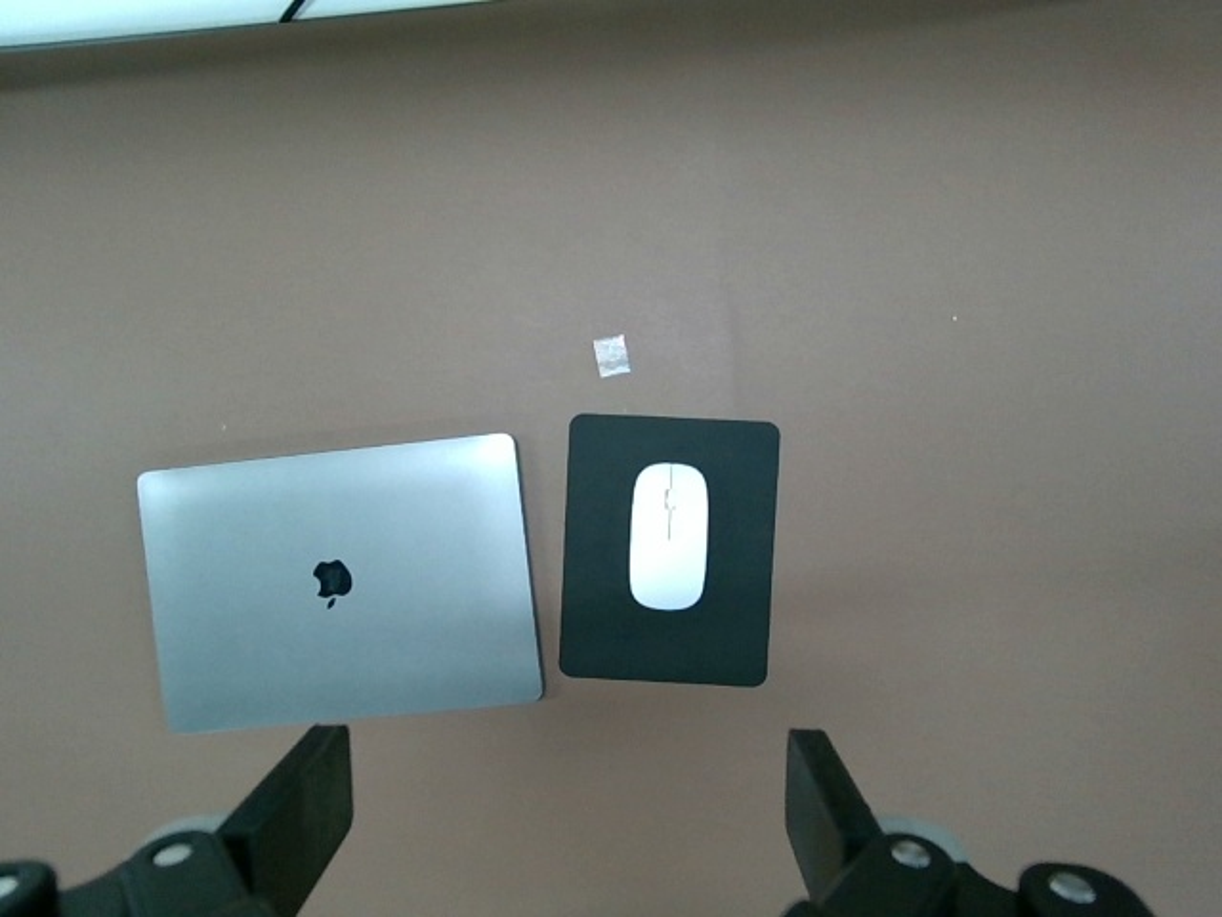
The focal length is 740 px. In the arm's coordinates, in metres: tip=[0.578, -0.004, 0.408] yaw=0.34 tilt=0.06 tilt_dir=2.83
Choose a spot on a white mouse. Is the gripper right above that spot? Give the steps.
White mouse: pixel (669, 549)
Where the gripper would land: (630, 518)
Error right in the picture ≈ 0.030 m
Error up in the picture ≈ -0.024 m
Picture right, in the arm's axes = (cos(yaw), sin(yaw)) = (cos(0.34), sin(0.34)) = (0.943, 0.333)
Picture up, in the arm's axes = (-sin(yaw), cos(yaw)) = (-0.333, 0.943)
Move = error right · picture right + error up · picture up = 0.030 · (0.943, 0.333) + (-0.024) · (-0.333, 0.943) = (0.036, -0.013) m
Target = tip + move = (0.578, -0.004) + (0.036, -0.013) = (0.614, -0.017) m
Length of the move = √(0.036² + (-0.013)²) = 0.038 m
Lined up (within 0.02 m)? 0.038 ≥ 0.02, so no
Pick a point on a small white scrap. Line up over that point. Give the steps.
Small white scrap: pixel (608, 348)
Where the gripper would land: (630, 518)
Error right in the picture ≈ -0.016 m
Error up in the picture ≈ 0.133 m
Picture right, in the arm's axes = (cos(yaw), sin(yaw)) = (cos(0.34), sin(0.34)) = (0.943, 0.333)
Picture up, in the arm's axes = (-sin(yaw), cos(yaw)) = (-0.333, 0.943)
Move = error right · picture right + error up · picture up = -0.016 · (0.943, 0.333) + 0.133 · (-0.333, 0.943) = (-0.059, 0.120) m
Target = tip + move = (0.578, -0.004) + (-0.059, 0.120) = (0.519, 0.116) m
Length of the move = √((-0.059)² + 0.120²) = 0.134 m
Lined up before the move (within 0.02 m)? 0.134 ≥ 0.02, so no
